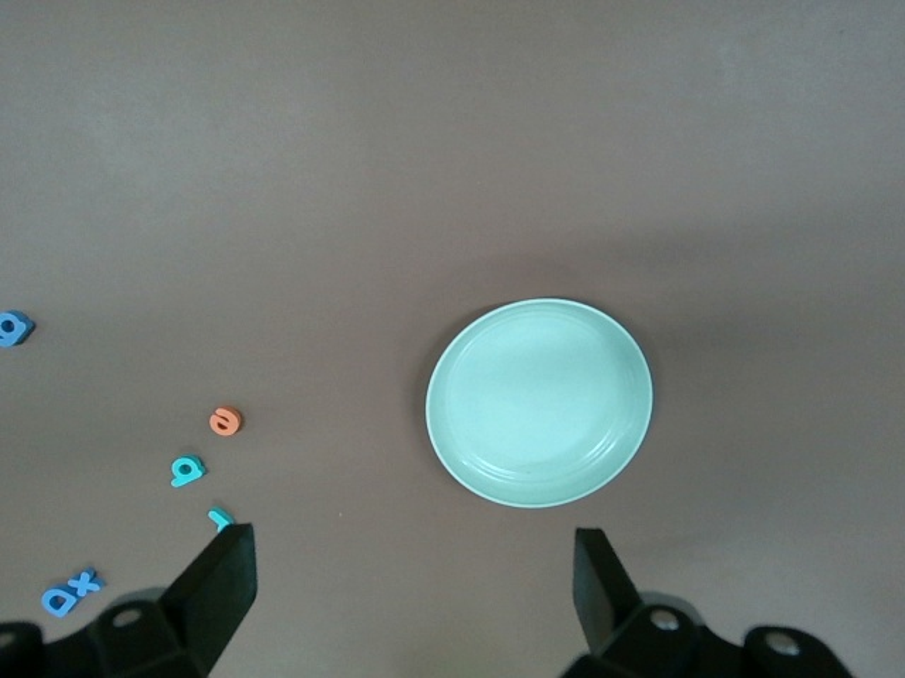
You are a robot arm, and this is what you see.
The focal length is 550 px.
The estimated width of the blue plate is 19.6 cm.
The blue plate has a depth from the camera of 49.3 cm.
